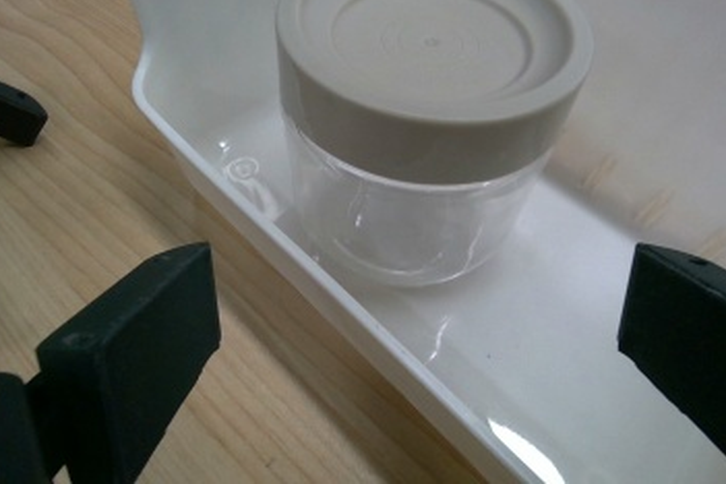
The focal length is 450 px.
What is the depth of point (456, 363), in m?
0.153
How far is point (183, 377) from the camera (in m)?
0.077
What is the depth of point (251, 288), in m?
0.167
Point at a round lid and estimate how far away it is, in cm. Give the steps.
Location: (435, 73)
Edge pixels: (282, 85), (578, 85)
Span in pixels = 578 - 282 = 296 px
True span: about 6.9 cm
Distance from the camera = focal length * true span / span in pixels = 450 * 6.9 / 296 = 10.5 cm
